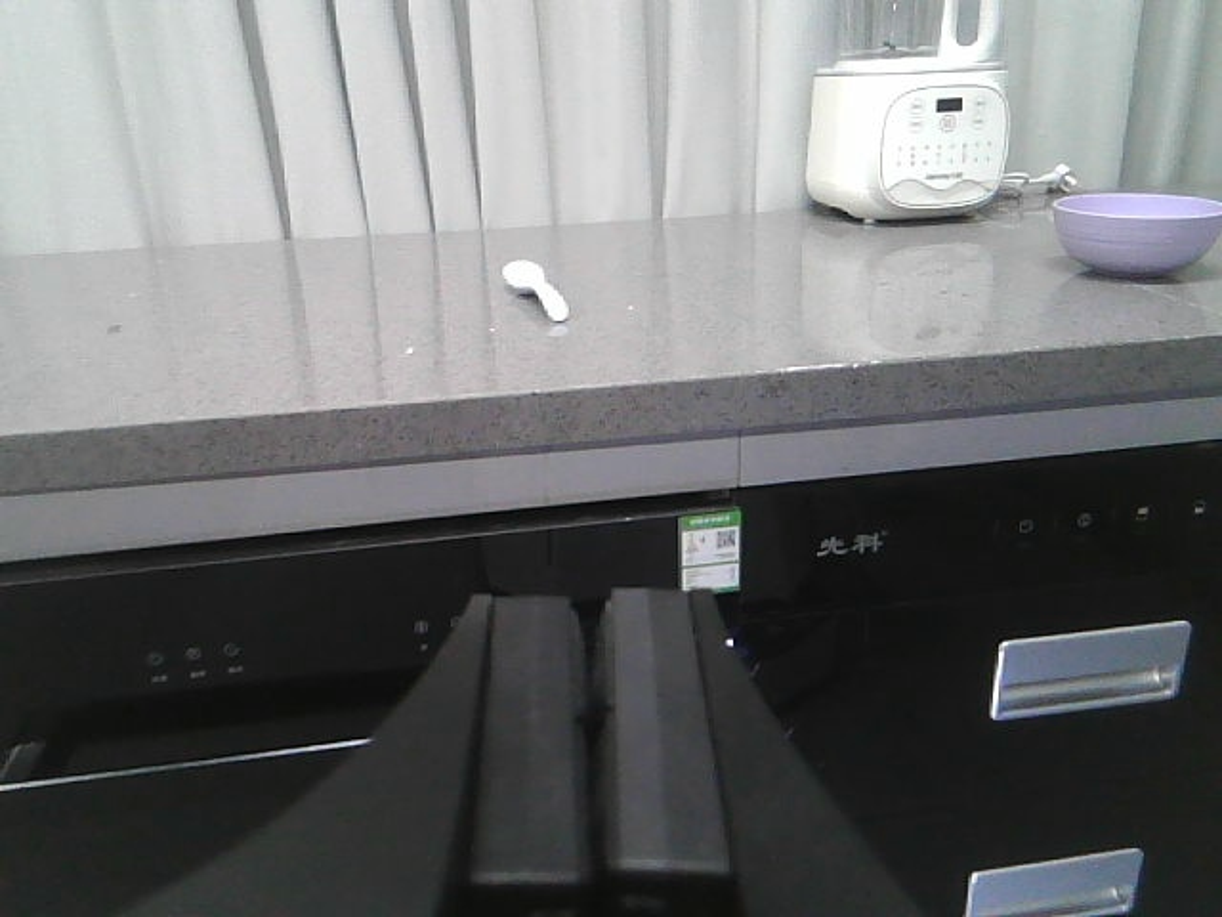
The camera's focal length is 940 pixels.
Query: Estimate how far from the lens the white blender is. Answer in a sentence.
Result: The white blender lies at roughly 1.041 metres from the camera.
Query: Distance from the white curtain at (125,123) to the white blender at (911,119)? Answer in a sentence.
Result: The Euclidean distance from the white blender at (911,119) to the white curtain at (125,123) measures 0.915 metres.
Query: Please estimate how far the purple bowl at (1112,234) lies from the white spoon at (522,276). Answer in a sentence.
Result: The vector from the purple bowl at (1112,234) to the white spoon at (522,276) has a length of 0.501 metres.
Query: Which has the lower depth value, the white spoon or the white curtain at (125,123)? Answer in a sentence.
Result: Between the white curtain at (125,123) and the white spoon, the nearer to the camera turns out to be the white spoon.
